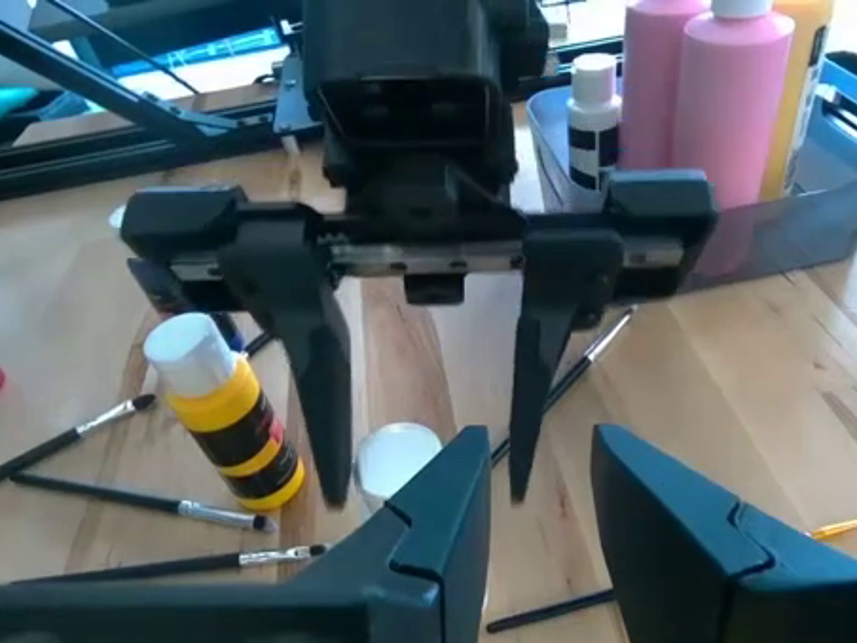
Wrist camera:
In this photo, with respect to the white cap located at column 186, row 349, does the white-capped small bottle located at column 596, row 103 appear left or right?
right
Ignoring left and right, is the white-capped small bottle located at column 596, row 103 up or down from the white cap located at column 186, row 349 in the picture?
up
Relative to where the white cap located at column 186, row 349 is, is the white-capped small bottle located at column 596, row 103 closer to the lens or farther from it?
farther
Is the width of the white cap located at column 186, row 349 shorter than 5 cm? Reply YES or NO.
YES
